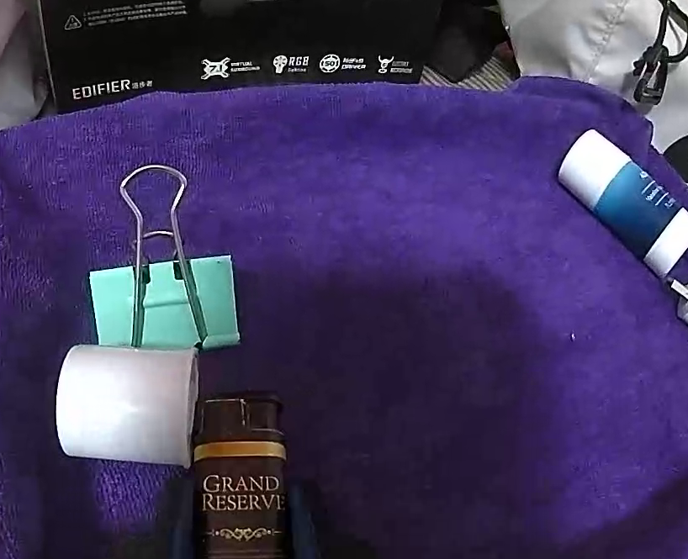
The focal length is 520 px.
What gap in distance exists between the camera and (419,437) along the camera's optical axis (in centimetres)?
14.2

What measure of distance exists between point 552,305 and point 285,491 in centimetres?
13.2

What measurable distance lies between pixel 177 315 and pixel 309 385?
1.69 inches

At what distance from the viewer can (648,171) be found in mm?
259

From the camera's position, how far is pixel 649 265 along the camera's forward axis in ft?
0.74

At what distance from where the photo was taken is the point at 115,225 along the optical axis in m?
0.17

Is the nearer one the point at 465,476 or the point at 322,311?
the point at 465,476

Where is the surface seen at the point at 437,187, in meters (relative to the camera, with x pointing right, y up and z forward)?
(0.042, 0.042, 0.226)

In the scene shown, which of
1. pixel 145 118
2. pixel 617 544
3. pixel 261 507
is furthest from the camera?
pixel 145 118

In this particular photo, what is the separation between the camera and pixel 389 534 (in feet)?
0.40

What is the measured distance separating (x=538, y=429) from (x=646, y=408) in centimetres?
5.9

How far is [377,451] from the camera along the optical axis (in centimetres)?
13.7

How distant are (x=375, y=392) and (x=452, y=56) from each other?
276 mm

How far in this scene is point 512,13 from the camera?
0.31 meters

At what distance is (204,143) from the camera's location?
18.6 centimetres

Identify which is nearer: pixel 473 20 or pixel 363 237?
pixel 363 237

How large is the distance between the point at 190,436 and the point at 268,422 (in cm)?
2.1

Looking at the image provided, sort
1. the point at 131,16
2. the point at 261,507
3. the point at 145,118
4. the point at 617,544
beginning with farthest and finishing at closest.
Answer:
1. the point at 131,16
2. the point at 145,118
3. the point at 617,544
4. the point at 261,507

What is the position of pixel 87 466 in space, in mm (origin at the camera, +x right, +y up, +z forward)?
(-65, -47, 114)

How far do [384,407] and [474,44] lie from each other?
29.5 centimetres

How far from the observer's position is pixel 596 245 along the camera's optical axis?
231 mm

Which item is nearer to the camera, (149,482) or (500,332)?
(149,482)

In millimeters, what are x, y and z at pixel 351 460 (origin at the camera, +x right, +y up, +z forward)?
(3, -48, 133)
